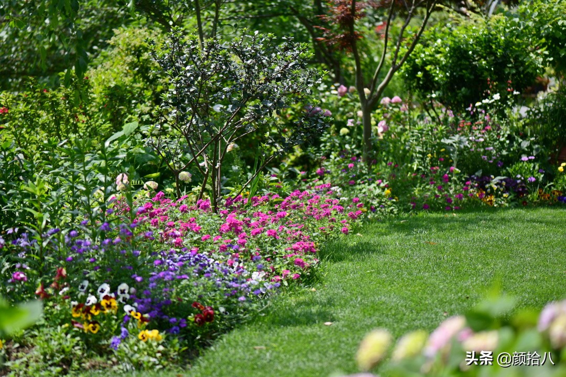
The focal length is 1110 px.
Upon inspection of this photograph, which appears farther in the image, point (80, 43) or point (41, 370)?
point (80, 43)

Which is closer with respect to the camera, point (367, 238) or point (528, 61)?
point (367, 238)

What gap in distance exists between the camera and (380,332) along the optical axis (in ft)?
10.1

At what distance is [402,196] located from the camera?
12750 millimetres

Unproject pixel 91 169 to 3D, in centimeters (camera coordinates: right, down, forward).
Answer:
(-156, -15, 905)

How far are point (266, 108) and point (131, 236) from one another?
2725mm

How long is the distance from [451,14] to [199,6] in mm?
5484

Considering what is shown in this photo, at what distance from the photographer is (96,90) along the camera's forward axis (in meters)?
13.7

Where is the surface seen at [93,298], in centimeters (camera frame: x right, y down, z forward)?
(-106, 61, 619)

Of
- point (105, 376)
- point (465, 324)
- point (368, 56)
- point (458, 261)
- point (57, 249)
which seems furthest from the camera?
point (368, 56)

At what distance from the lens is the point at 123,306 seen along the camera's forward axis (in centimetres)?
651

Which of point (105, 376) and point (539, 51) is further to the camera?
point (539, 51)

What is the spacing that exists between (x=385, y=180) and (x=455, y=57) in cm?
285

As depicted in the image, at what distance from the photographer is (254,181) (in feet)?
37.7

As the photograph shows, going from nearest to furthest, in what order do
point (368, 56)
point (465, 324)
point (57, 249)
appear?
point (465, 324), point (57, 249), point (368, 56)

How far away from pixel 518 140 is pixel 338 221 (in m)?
4.08

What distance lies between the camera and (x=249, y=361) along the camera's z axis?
18.7ft

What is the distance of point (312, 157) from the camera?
14.6 m

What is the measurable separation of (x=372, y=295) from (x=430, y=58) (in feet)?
28.4

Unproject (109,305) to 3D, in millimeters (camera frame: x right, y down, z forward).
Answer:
(-966, 651, 6160)

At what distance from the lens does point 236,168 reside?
40.6 feet

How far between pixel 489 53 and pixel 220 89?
19.6 ft

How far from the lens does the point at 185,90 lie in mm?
9430
